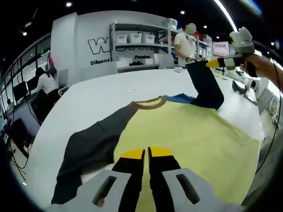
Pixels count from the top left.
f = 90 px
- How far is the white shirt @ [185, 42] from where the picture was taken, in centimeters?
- 116.5 cm.
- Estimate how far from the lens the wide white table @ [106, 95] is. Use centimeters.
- 42.6 cm.
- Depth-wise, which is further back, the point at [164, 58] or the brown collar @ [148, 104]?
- The point at [164, 58].
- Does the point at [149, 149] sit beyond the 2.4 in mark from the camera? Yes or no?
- Yes.
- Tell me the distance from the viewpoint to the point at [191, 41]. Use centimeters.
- 114.9 cm.
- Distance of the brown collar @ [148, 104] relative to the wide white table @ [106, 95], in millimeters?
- 224 mm.
